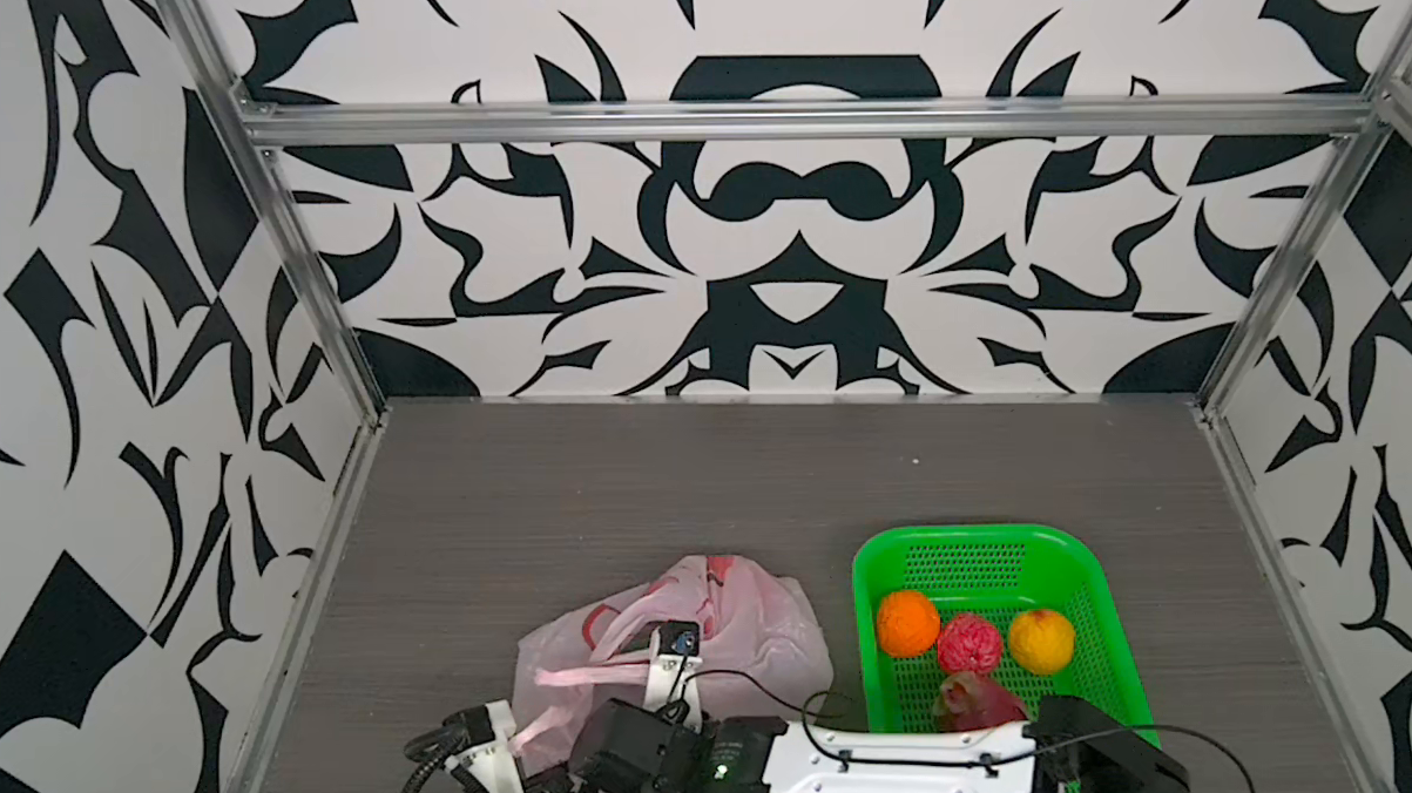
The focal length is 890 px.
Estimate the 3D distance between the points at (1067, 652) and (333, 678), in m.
0.808
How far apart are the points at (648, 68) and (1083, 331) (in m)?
0.661
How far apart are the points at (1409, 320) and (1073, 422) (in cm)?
41.6
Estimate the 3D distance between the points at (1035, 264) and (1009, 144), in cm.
18.3
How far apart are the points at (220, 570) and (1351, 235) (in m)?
1.312
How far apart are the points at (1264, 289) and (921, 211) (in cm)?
46.2
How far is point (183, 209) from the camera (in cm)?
89.3
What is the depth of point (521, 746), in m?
0.645
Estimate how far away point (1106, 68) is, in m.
0.940
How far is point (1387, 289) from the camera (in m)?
0.958
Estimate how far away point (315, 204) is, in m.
1.060
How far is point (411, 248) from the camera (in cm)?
109.9
